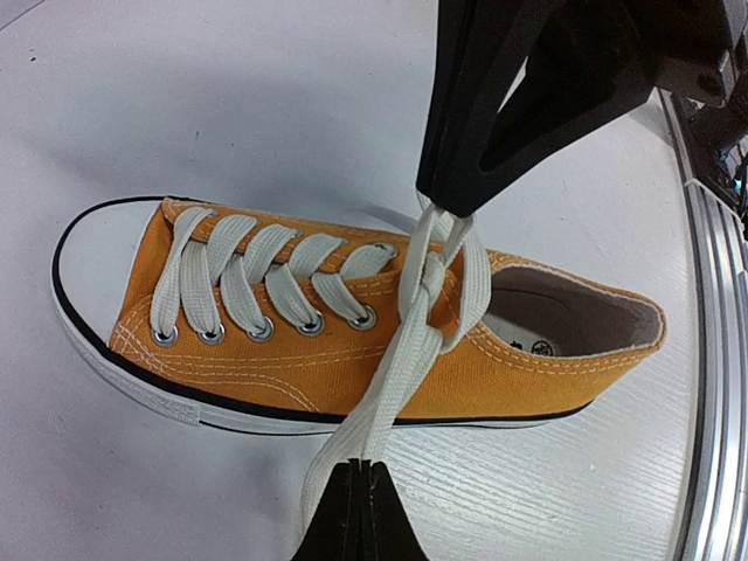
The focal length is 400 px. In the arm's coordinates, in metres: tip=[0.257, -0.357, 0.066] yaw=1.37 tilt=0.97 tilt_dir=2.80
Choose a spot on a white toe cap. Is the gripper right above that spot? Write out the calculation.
White toe cap: at (99, 248)
Spot straight below the gripper: (334, 475)
Gap right in the picture ≈ -0.097 m
Gap up in the picture ≈ 0.069 m
Picture right, in the arm's axes = (cos(yaw), sin(yaw)) = (cos(1.37), sin(1.37)) = (0.199, 0.980)
Picture up, in the arm's axes = (-sin(yaw), cos(yaw)) = (-0.980, 0.199)
Move = gap right × picture right + gap up × picture up = -0.097 × (0.199, 0.980) + 0.069 × (-0.980, 0.199) = (-0.087, -0.081) m
Goal = tip + move = (0.257, -0.357) + (-0.087, -0.081) = (0.170, -0.438) m
Length of the move = √((-0.087)² + (-0.081)²) = 0.119 m
Lined up (within 0.02 m)? 0.119 ≥ 0.02, so no
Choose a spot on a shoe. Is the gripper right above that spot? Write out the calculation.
Shoe: at (237, 320)
Spot straight below the gripper: (334, 475)
Gap right in the picture ≈ -0.038 m
Gap up in the picture ≈ 0.046 m
Picture right, in the arm's axes = (cos(yaw), sin(yaw)) = (cos(1.37), sin(1.37)) = (0.199, 0.980)
Picture up, in the arm's axes = (-sin(yaw), cos(yaw)) = (-0.980, 0.199)
Move = gap right × picture right + gap up × picture up = -0.038 × (0.199, 0.980) + 0.046 × (-0.980, 0.199) = (-0.053, -0.028) m
Goal = tip + move = (0.257, -0.357) + (-0.053, -0.028) = (0.204, -0.385) m
Length of the move = √((-0.053)² + (-0.028)²) = 0.060 m
Lined up (within 0.02 m)? 0.060 ≥ 0.02, so no
